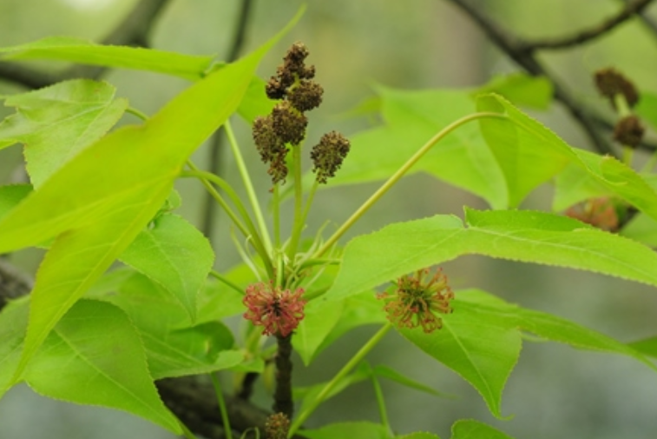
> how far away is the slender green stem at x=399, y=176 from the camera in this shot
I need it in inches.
approximately 11.7 inches
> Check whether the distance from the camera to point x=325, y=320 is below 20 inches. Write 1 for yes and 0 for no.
1
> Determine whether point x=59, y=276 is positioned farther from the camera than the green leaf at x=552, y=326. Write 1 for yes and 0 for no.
0
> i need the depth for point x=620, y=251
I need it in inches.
approximately 9.6 inches
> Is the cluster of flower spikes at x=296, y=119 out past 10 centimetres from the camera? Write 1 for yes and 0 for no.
1
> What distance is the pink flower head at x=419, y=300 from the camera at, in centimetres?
approximately 27.9 centimetres
